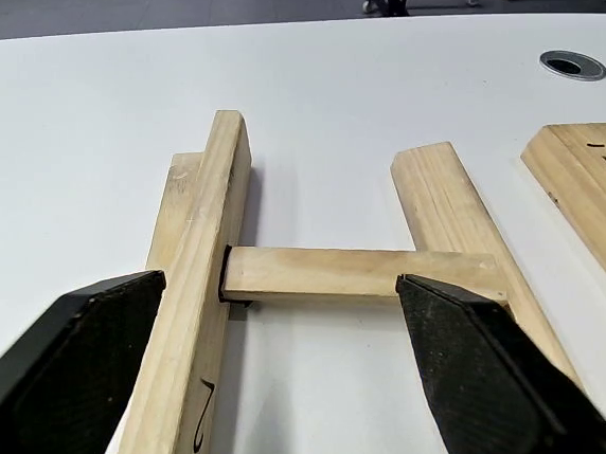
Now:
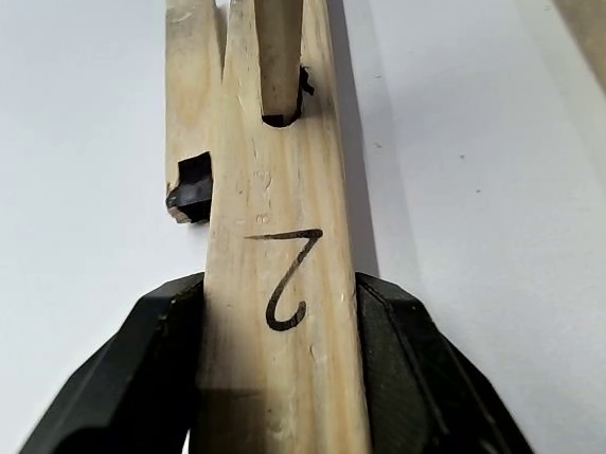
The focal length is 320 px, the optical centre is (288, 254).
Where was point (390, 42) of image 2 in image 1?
[322, 229]
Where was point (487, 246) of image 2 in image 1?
[369, 382]
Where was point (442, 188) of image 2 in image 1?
[346, 339]
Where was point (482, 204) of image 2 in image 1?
[368, 354]
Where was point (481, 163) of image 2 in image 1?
[369, 326]
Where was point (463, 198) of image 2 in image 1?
[358, 347]
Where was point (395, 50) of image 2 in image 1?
[325, 235]
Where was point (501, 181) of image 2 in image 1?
[379, 340]
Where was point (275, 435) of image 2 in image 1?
out of view
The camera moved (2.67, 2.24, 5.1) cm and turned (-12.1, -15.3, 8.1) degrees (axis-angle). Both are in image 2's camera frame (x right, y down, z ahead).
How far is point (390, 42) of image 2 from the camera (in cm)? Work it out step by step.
Same point in image 1: (322, 229)
Lens distortion: small
Corrected for the turn = (322, 229) rotated by (12.1, 15.3, -8.1) degrees = (407, 143)
Shift in y = 143 - 42 = 101 px
Pixels from centre = 143 - 254 = -111 px
Depth = (focal length · move down - pixels from centre · move ahead) / shift = (320 · 2.24 - (-111) · 5.1) / 101 = (716.8 - (-566.1)) / 101 = 1282.9 / 101 = 12.7 cm
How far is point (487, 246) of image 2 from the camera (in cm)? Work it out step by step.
Same point in image 1: (369, 382)
Lens distortion: small
Corrected for the turn = (369, 382) rotated by (12.1, 15.3, -8.1) degrees = (475, 299)
Shift in y = 299 - 246 = 53 px
Pixels from centre = 299 - 254 = 45 px
Depth = (focal length · move down - pixels from centre · move ahead) / shift = (320 · 2.24 - 45 · 5.1) / 53 = (716.8 - 229.5) / 53 = 487.3 / 53 = 9.2 cm
